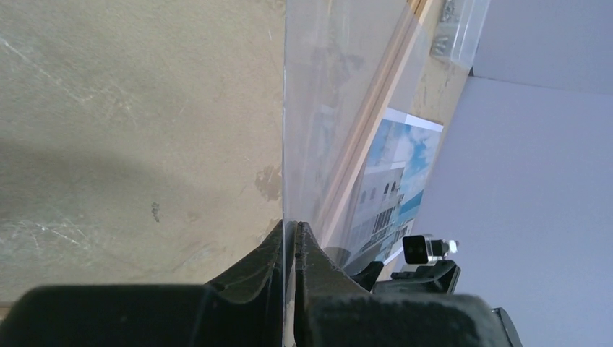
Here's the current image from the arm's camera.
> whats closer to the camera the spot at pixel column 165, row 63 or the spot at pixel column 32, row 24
the spot at pixel column 32, row 24
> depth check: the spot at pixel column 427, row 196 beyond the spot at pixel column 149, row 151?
yep
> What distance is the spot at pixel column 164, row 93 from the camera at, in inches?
6.1 inches
